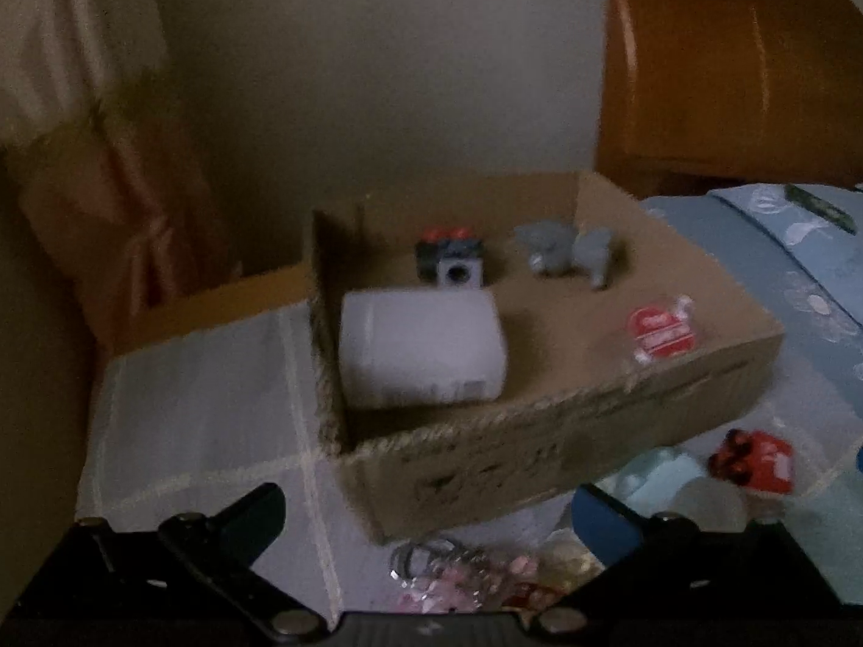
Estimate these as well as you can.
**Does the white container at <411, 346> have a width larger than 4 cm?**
yes

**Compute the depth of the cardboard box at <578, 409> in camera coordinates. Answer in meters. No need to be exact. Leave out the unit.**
0.17

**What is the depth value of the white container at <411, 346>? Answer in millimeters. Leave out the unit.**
221

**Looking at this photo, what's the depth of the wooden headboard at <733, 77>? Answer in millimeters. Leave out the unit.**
559

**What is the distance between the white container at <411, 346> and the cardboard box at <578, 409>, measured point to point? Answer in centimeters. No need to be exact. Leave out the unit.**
9

